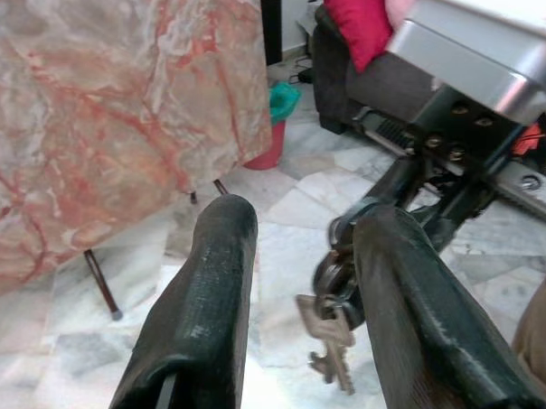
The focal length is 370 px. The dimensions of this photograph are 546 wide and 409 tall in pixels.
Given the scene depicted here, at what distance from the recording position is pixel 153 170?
95.9 centimetres

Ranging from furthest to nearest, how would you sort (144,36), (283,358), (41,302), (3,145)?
(41,302) > (283,358) > (144,36) > (3,145)

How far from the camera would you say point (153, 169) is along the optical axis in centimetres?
95.8

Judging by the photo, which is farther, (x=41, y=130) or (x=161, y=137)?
(x=161, y=137)

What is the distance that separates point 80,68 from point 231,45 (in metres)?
0.388

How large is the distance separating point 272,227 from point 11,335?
2.676ft

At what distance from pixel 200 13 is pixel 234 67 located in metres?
0.167

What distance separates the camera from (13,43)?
0.652 m

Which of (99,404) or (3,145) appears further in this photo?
(99,404)

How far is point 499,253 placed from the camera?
118.0 cm

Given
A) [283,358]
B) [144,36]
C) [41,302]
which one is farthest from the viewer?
[41,302]

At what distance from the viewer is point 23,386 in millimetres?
900

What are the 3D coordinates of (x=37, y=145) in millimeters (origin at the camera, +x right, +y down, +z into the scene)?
(-479, -120, 747)

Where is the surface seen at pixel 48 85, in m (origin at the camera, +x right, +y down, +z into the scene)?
(-0.438, -0.233, 0.716)

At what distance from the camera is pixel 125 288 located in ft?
3.667

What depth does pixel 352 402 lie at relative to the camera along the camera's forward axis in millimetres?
836

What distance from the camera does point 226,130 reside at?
3.527 feet

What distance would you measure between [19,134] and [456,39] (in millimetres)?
829

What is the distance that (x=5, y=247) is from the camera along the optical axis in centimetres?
78.6

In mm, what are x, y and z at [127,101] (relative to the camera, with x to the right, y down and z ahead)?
(-332, -236, 839)

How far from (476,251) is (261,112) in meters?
0.836

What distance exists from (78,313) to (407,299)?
1.184m

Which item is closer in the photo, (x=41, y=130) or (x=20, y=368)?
(x=41, y=130)
